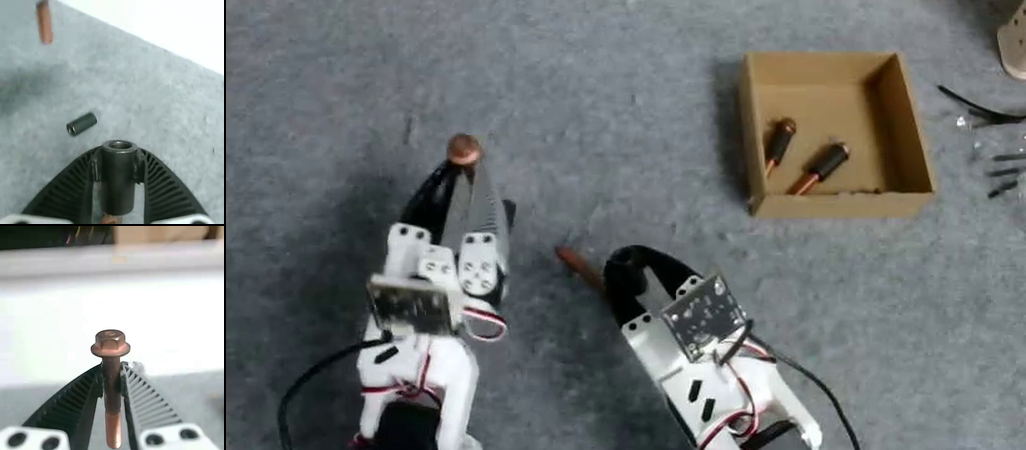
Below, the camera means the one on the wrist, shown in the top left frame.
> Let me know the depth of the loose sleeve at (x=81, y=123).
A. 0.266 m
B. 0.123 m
A
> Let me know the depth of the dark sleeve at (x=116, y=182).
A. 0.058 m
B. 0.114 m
B
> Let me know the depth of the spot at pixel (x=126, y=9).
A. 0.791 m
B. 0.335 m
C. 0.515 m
C
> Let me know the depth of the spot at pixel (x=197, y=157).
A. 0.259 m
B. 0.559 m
A
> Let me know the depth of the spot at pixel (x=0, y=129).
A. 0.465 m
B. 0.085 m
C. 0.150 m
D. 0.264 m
D
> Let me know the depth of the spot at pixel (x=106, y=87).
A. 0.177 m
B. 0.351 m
B
